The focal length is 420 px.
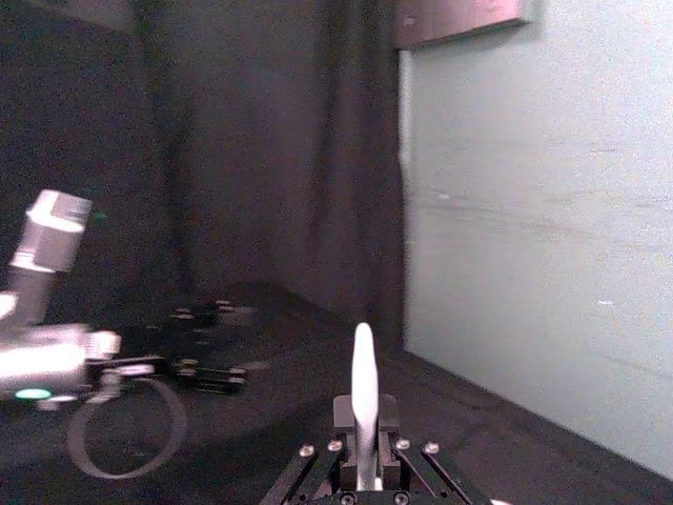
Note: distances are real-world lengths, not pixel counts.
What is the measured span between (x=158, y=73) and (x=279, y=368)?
527 millimetres

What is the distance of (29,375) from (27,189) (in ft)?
1.499

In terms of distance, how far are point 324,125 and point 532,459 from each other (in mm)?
677

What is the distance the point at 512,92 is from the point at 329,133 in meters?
0.350

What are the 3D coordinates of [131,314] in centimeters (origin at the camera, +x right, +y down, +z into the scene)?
(-37.1, 11.1, 75.0)

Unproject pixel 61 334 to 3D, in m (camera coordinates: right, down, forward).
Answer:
(-0.227, 0.067, 0.339)

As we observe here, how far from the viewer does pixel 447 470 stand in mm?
118

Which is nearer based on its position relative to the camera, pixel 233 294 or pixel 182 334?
pixel 182 334

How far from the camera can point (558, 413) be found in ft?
2.439

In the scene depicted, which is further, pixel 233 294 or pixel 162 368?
pixel 233 294

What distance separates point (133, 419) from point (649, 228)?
0.719 meters

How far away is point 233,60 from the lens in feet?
2.434

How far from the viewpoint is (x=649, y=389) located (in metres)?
0.626

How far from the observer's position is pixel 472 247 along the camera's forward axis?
2.679 ft

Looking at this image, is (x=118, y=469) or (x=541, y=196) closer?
(x=118, y=469)

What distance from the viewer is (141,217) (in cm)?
74.6

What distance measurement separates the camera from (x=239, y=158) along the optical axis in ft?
2.629

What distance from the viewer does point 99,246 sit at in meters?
0.725

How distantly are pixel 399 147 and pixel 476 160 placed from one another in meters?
0.170

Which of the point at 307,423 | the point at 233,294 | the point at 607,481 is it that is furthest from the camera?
the point at 233,294

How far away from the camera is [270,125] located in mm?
808

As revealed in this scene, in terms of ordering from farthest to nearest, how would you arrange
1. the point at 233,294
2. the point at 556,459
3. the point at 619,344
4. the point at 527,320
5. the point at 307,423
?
the point at 233,294, the point at 527,320, the point at 619,344, the point at 307,423, the point at 556,459

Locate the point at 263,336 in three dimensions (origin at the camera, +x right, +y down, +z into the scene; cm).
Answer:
(-11.5, 13.1, 65.4)
